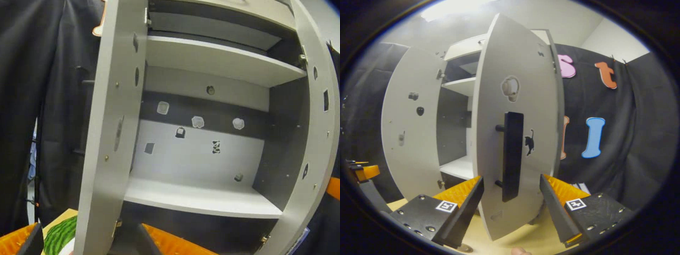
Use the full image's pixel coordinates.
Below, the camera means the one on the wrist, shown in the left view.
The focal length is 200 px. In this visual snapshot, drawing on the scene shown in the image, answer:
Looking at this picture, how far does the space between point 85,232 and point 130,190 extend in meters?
0.281

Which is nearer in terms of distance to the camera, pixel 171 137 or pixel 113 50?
pixel 113 50

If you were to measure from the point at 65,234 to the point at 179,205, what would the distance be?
15.57 inches

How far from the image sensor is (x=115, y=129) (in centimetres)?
23.4

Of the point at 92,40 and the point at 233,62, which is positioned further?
the point at 92,40

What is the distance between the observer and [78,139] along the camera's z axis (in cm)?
78.9

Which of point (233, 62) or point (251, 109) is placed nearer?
point (233, 62)

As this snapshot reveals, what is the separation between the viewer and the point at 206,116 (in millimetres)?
705

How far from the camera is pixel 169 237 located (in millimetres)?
122

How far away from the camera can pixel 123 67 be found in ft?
0.760

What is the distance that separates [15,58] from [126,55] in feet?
1.755

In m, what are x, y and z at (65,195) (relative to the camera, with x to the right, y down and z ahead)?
(-0.483, 0.376, 0.784)

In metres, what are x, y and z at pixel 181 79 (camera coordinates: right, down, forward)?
(0.050, -0.192, 0.695)

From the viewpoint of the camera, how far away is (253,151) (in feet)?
2.358

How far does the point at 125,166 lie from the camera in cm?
35.5

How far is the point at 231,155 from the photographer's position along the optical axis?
716mm

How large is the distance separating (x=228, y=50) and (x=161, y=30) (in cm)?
36.6

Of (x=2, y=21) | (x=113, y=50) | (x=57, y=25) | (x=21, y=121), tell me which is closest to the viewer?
(x=113, y=50)

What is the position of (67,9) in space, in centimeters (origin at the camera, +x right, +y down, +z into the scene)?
(-41.2, -67.1, 69.4)

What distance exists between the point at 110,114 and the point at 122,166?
15.0 centimetres

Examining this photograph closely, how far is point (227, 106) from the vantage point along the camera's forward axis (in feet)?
2.317

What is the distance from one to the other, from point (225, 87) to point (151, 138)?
0.352 metres

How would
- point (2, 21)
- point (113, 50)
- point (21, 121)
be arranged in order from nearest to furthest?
point (113, 50)
point (2, 21)
point (21, 121)
